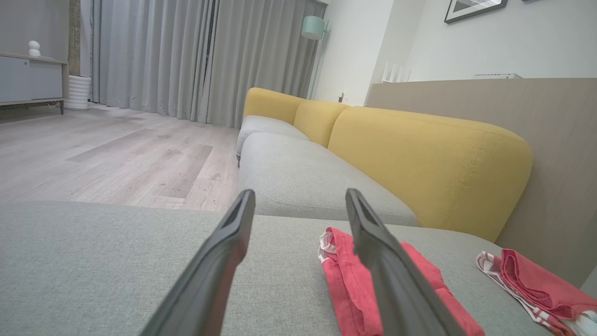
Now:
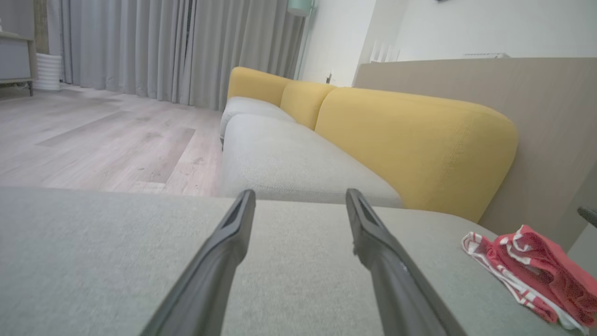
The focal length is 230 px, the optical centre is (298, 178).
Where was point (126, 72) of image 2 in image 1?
[149, 92]
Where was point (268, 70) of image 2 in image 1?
[283, 90]
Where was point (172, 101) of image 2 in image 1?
[191, 119]
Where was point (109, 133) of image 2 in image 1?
[133, 149]
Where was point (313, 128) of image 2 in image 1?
[326, 145]
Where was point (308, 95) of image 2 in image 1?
[322, 114]
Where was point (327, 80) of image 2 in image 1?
[339, 99]
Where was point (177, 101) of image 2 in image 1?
[195, 120]
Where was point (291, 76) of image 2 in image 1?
[304, 96]
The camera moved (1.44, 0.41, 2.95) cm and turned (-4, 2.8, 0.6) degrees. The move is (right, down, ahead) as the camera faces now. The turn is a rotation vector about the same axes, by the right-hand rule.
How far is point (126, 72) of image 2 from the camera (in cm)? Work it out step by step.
Match in image 1: (149, 92)
Lens distortion: small
With the camera's turn undone = (149, 92) rotated by (4, -2.8, -0.6) degrees = (127, 72)
Parallax in x = 127 - 126 = 1 px, too small to triangulate
Estimated depth ≈ 284.4 cm
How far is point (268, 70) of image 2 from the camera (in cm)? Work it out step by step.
Match in image 1: (283, 90)
Lens distortion: small
With the camera's turn undone = (283, 90) rotated by (4, -2.8, -0.6) degrees = (270, 71)
Parallax in x = 270 - 268 = 2 px, too small to triangulate
Estimated depth ≈ 334.1 cm
